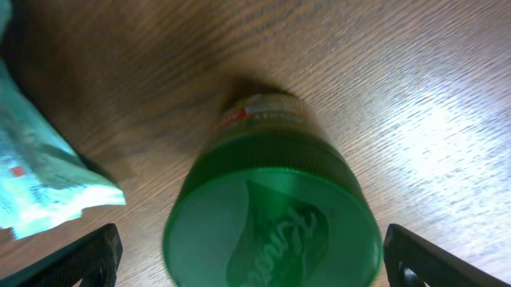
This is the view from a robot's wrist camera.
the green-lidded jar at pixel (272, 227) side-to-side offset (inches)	right by 0.2
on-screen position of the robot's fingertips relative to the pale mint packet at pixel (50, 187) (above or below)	below
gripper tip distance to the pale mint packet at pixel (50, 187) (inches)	4.5
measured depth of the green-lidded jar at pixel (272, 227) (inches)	2.8
